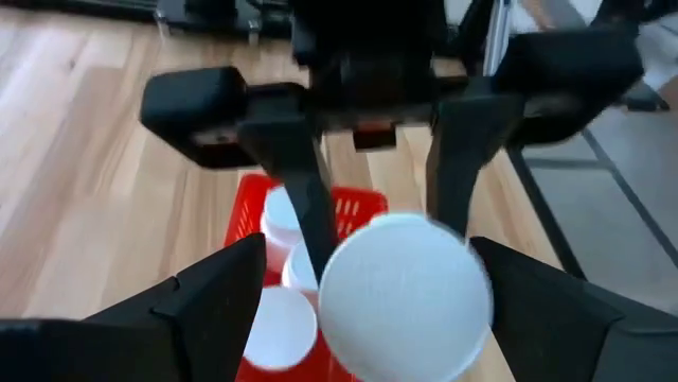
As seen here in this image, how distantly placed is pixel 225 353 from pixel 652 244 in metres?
2.13

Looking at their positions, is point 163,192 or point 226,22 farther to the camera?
point 226,22

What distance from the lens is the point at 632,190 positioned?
5.906 ft

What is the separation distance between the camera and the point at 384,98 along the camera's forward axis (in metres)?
0.14

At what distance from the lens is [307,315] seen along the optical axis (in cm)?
19.6

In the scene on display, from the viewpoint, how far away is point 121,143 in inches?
12.56

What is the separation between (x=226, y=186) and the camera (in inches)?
12.40

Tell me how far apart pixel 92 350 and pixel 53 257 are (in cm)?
28.1

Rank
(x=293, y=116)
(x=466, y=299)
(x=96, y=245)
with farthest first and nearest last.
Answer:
(x=96, y=245), (x=293, y=116), (x=466, y=299)

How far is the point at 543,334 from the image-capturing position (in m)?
0.07

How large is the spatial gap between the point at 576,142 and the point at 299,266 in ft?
7.36

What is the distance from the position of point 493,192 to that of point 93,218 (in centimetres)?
38.1

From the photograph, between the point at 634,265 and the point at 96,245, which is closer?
the point at 96,245

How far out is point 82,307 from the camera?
0.776 ft

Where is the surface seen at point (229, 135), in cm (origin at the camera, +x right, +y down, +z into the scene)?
(-4.9, -2.6, 15.1)

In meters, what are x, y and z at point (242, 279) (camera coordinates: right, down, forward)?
(-0.025, 0.021, 0.085)

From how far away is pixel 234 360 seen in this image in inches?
3.27

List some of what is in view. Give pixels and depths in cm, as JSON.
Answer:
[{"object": "white cap", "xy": [405, 292], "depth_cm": 8.7}]
